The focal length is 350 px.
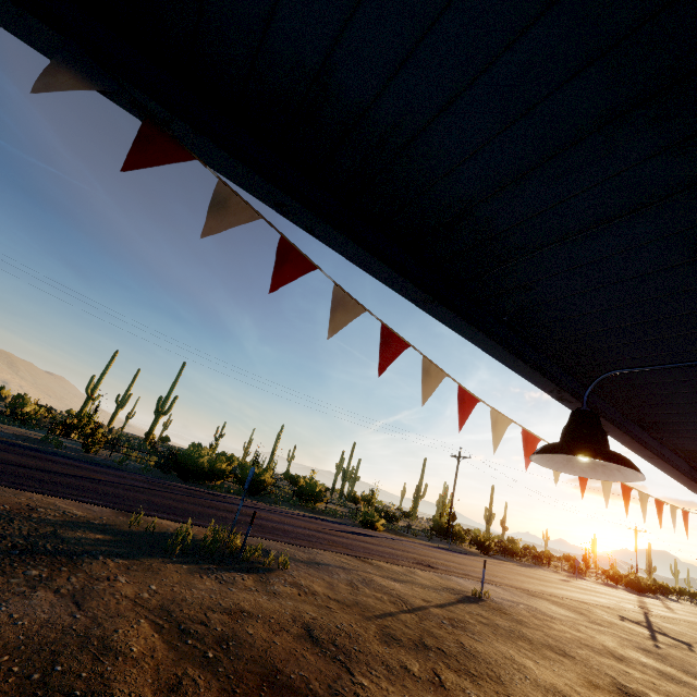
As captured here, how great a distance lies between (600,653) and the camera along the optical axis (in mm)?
9016

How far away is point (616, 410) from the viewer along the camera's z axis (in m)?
4.92

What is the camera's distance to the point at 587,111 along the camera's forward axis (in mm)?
1811

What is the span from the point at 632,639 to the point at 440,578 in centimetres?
670

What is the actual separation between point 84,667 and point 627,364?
613cm

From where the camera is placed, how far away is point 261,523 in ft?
39.9

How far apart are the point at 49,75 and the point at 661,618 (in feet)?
114

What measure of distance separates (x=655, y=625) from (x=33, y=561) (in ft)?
84.2

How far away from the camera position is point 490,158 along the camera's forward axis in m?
2.18

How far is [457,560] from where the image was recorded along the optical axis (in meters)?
19.0

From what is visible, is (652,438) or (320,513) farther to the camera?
(320,513)

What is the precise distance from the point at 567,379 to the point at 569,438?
2.89 metres

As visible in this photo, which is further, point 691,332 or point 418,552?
point 418,552

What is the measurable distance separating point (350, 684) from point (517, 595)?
13322mm

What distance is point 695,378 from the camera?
369cm

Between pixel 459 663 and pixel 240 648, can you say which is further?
pixel 459 663

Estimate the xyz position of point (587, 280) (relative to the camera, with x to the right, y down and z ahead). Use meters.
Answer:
(1.97, -0.56, 2.87)

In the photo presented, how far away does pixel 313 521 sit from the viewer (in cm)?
1730

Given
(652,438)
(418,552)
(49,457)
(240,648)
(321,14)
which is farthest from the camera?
(418,552)

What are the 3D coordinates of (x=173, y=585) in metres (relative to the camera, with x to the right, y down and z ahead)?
(-2.69, 3.64, 5.36)

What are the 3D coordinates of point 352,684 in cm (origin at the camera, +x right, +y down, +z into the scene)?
(5, 405, 420)

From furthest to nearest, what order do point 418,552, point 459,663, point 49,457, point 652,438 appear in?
point 418,552 > point 49,457 > point 459,663 > point 652,438

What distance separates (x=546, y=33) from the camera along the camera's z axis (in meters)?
1.58
